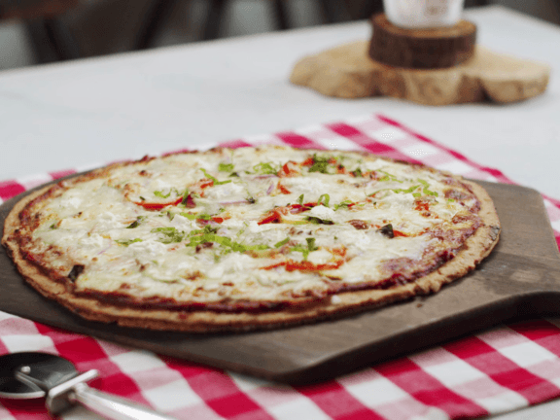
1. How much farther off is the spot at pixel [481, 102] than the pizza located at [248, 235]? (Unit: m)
0.379
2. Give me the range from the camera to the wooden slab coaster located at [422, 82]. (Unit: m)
1.030
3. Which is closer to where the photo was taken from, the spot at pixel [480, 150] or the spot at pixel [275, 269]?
spot at pixel [275, 269]
